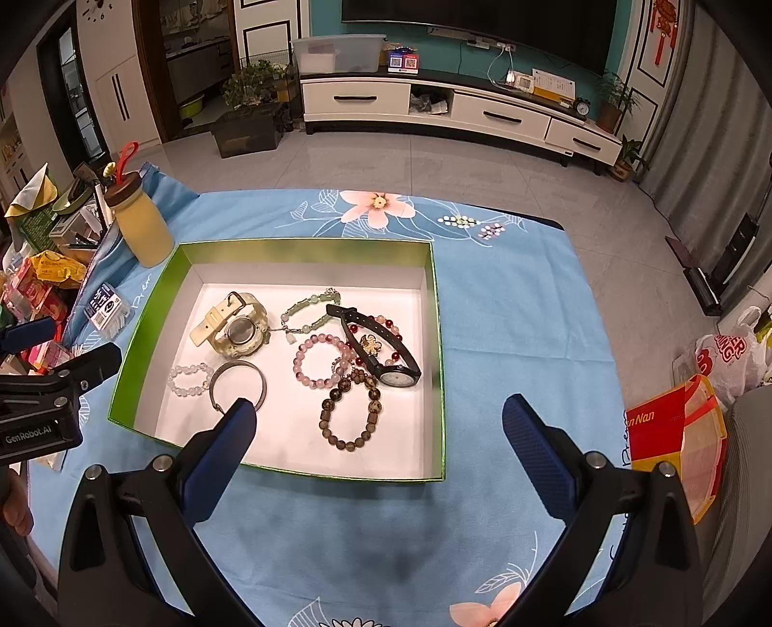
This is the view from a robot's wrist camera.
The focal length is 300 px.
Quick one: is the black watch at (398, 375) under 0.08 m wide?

Yes

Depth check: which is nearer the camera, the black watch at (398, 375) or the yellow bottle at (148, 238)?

The black watch

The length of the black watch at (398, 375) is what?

0.096 m

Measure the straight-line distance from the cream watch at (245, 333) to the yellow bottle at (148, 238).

0.238 m

